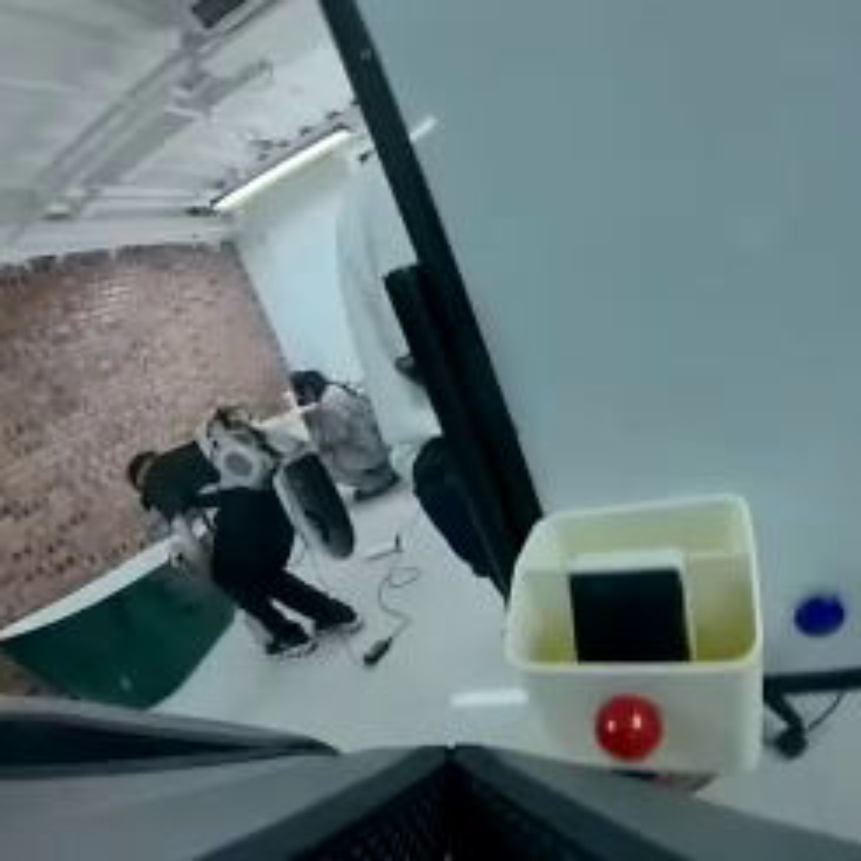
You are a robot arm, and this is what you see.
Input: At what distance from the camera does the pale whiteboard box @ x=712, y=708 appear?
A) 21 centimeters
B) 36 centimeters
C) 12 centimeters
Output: A
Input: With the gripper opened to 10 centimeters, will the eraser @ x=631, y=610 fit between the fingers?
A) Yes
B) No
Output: A
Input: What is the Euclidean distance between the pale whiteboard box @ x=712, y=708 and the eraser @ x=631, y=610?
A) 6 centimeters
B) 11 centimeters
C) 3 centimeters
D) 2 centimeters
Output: A
